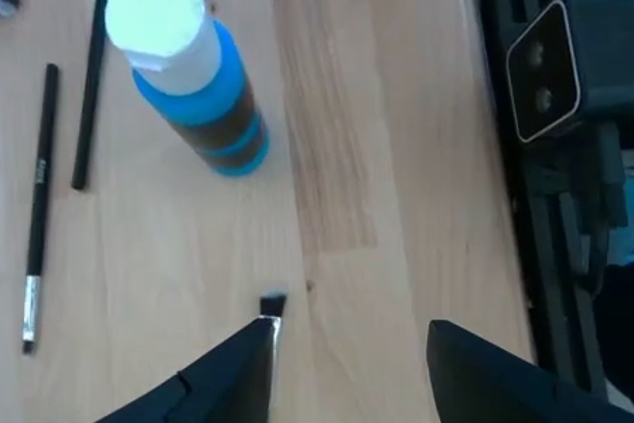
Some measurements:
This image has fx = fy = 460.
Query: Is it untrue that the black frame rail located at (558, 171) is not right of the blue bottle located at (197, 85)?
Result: Yes
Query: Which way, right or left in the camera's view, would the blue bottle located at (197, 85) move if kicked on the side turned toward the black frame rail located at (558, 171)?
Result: Left
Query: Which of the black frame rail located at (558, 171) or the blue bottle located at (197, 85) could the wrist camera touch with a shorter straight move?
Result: The blue bottle
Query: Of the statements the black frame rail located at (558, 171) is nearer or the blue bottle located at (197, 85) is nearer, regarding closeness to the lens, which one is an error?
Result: The black frame rail is nearer
